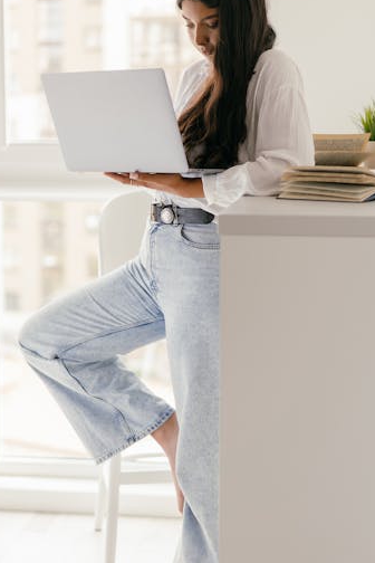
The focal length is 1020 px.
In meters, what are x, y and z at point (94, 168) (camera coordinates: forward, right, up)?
(1.91, -0.17, 0.21)

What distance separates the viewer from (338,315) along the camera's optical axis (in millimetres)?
1412

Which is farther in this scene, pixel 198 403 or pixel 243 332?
pixel 198 403

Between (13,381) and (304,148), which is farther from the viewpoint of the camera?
(13,381)

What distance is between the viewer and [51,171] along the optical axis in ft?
9.35

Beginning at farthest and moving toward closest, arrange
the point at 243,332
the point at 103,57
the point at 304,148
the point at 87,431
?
the point at 103,57, the point at 87,431, the point at 304,148, the point at 243,332

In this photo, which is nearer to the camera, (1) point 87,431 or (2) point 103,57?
(1) point 87,431

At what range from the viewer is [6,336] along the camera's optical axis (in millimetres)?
2988

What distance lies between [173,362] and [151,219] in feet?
0.96

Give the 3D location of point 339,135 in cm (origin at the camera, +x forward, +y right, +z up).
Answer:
(203, 30, 29)

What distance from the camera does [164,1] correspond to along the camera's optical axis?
2.81m

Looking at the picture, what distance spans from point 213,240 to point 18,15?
123 centimetres

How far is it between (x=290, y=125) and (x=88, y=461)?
144 cm

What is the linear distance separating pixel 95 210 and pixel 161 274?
93 centimetres

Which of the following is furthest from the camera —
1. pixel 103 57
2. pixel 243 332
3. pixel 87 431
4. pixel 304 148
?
pixel 103 57

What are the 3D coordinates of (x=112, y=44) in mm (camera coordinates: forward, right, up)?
(2831, -210, 660)

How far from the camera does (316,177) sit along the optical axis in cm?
165

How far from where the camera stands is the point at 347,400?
1426 mm

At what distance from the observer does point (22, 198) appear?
2870 millimetres

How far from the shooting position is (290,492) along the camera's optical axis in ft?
4.79

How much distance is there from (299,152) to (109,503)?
1.03 meters

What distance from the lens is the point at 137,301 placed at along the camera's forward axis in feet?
7.03

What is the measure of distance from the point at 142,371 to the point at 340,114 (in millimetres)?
922
